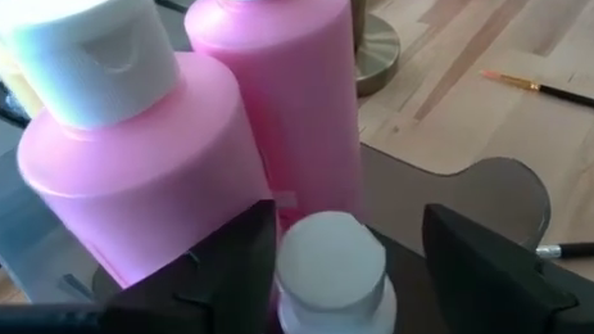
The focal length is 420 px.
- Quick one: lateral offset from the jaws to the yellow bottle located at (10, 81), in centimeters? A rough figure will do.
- Laterally, the yellow bottle located at (10, 81) lies away from the gripper tips by 10 centimeters to the left.
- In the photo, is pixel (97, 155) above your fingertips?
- Yes.
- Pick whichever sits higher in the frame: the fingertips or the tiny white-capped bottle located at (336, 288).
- In the frame, the fingertips appear higher than the tiny white-capped bottle located at (336, 288).
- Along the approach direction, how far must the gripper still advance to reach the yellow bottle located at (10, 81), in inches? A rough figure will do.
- Measured along the approach axis, the fingertips are short of the yellow bottle located at (10, 81) by 1 inch.
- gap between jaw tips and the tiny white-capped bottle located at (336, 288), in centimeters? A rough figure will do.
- The distance separating the tiny white-capped bottle located at (336, 288) from the fingertips is 2 centimeters.
